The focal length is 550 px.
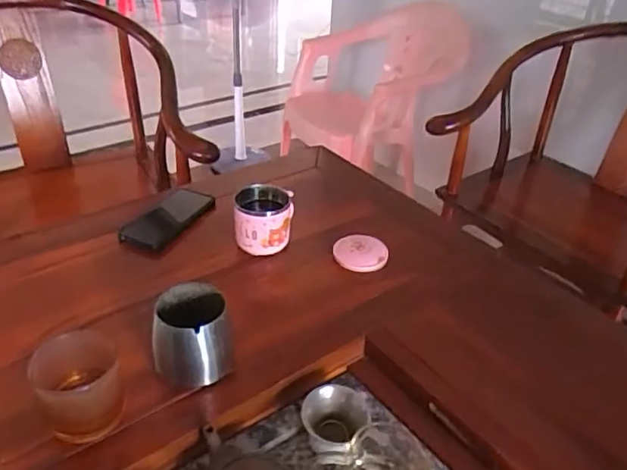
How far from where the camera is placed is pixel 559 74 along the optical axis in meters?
1.492

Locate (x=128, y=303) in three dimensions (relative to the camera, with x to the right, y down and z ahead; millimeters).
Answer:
(-237, 88, 705)

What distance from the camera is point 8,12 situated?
1.336m

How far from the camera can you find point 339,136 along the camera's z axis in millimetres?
1770

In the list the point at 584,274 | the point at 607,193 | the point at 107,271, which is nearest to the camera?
the point at 107,271

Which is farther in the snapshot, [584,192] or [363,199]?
[584,192]

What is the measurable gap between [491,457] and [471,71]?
146.1cm

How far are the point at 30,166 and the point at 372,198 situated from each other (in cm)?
107.6

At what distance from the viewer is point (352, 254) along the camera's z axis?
791 mm

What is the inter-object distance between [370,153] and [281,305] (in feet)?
5.360

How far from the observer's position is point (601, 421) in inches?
24.35

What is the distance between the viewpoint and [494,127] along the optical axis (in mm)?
1961

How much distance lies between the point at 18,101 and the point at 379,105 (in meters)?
1.065

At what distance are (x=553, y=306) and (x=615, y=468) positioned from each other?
8.33 inches

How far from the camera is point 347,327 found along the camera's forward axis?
2.235 ft

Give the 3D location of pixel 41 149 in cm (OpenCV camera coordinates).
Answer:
(-74.3, -23.3, 150.6)

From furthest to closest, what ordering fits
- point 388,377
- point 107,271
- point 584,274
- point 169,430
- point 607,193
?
point 607,193, point 584,274, point 107,271, point 388,377, point 169,430

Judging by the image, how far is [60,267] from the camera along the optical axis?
2.534 ft

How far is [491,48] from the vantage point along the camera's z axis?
1.717m

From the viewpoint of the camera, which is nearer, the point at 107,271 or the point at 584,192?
the point at 107,271

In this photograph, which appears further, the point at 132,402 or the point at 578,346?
the point at 578,346

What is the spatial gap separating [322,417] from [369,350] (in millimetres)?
109

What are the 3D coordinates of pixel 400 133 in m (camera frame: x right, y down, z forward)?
(0.308, -0.360, 1.962)
